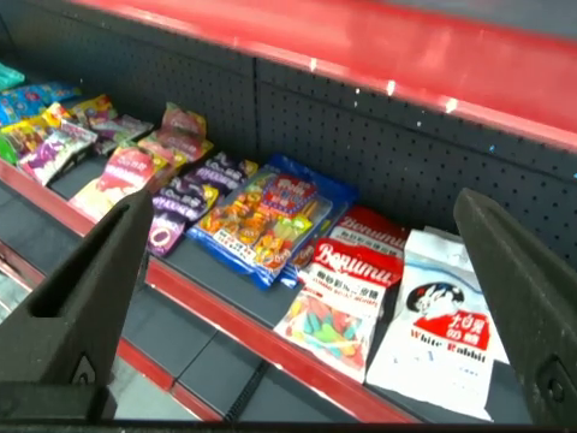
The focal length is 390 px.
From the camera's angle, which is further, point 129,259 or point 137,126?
point 137,126

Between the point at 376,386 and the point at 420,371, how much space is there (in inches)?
2.12

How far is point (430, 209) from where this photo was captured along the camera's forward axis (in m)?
0.630

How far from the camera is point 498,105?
0.185 m

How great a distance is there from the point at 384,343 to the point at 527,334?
42.7cm

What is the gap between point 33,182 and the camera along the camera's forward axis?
0.715 meters

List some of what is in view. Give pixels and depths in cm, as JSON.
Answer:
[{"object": "shelf", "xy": [430, 60], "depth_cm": 19.5}]

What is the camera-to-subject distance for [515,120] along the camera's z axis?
0.182 m

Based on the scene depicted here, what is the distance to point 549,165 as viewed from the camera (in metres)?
0.504

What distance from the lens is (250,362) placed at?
2.931 feet

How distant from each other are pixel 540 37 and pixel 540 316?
0.469 feet

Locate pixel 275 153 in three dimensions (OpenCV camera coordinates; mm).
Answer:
(-23, -116, 737)

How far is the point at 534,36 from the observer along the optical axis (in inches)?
6.91

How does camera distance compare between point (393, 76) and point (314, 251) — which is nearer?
point (393, 76)

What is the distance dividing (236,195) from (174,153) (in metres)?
0.181

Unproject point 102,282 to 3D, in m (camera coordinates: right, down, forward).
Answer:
(-0.043, 0.015, 0.090)

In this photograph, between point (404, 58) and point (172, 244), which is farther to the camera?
point (172, 244)

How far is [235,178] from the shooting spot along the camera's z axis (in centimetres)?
71.4
